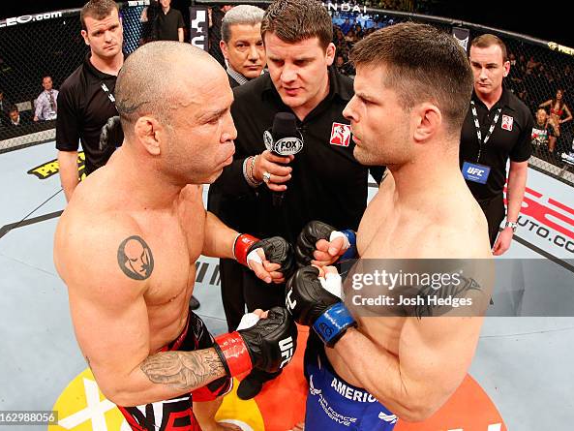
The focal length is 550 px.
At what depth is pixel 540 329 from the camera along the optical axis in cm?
389

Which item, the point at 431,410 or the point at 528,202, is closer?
the point at 431,410

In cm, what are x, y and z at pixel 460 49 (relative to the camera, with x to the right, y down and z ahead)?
(58, -55, 184)

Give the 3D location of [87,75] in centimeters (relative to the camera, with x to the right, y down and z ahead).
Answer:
(-129, -91, 358)

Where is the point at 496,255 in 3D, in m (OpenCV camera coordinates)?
(1.47, 0.28, 3.89)

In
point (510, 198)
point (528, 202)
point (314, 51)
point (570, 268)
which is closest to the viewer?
point (314, 51)

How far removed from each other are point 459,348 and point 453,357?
3 centimetres

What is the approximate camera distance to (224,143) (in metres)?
1.94

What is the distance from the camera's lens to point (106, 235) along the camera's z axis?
5.88 ft

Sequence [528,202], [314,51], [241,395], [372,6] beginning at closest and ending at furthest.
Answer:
[314,51] → [241,395] → [528,202] → [372,6]

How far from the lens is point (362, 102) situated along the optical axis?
1914 mm

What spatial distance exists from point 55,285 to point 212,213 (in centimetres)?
187

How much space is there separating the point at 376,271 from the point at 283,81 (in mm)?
1079

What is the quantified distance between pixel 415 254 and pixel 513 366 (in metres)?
2.20

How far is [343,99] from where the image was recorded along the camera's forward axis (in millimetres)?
2761

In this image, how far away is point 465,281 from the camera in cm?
168

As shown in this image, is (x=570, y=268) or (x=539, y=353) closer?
(x=539, y=353)

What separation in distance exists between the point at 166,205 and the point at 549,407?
2.63m

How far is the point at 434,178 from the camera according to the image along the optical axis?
6.16ft

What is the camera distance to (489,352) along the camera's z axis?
3.67 metres

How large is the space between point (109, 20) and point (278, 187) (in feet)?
6.72

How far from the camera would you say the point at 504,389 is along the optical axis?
338 centimetres

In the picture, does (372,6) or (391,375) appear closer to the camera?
(391,375)
